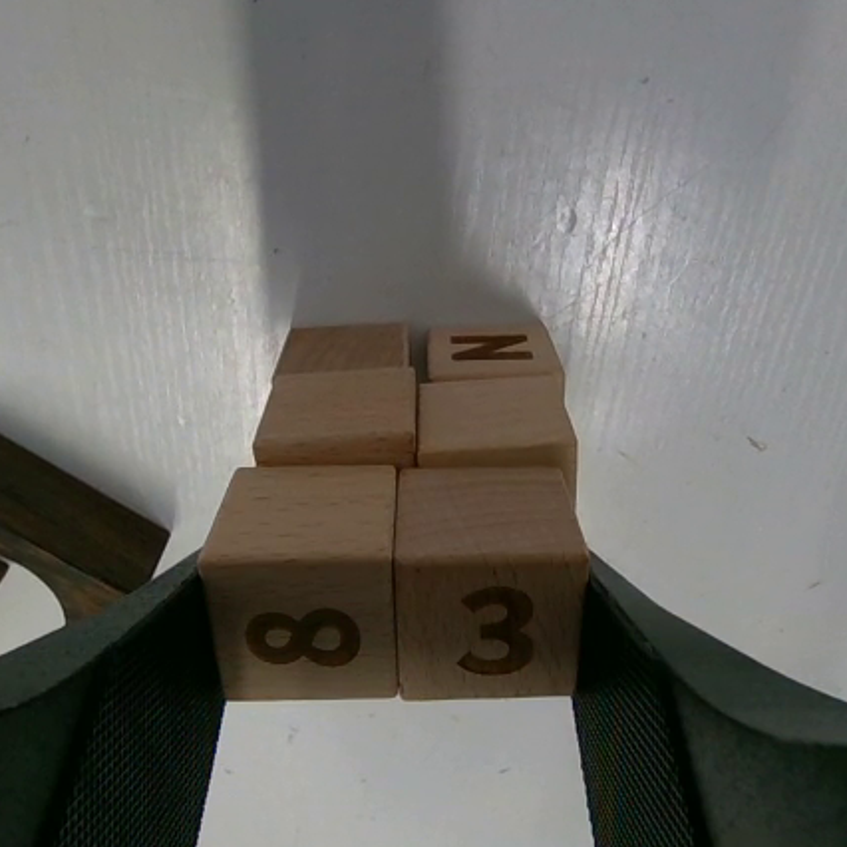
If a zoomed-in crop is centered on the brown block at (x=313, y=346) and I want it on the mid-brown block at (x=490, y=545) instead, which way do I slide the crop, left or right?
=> Right.
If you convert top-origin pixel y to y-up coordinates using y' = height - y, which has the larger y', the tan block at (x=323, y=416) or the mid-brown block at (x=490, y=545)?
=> The tan block.
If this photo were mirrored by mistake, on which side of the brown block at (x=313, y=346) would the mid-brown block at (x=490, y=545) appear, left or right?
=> Left.
